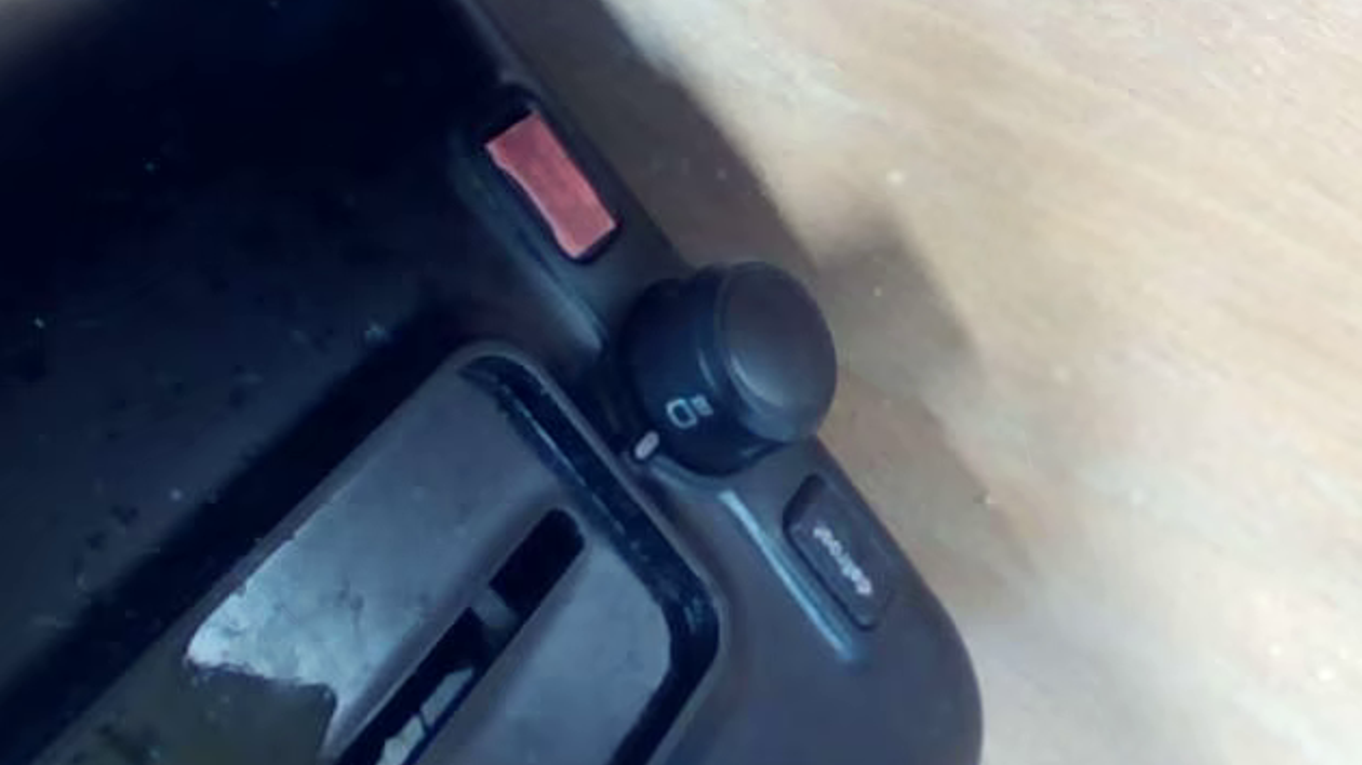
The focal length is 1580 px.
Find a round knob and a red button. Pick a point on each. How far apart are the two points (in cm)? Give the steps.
Round knob: pixel (725, 329), depth: about 27.4 cm
Red button: pixel (532, 156), depth: about 28.1 cm
Gap in the image plane: about 4.6 cm
Depth gap = 28.1 - 27.4 = 0.7 cm
Total distance = sqrt(gap in the image plane^2 + depth gap^2) = sqrt(4.6^2 + 0.7^2) = 4.7 cm
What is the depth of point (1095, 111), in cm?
29.2
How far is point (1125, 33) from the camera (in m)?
0.281
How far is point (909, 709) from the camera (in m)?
0.307
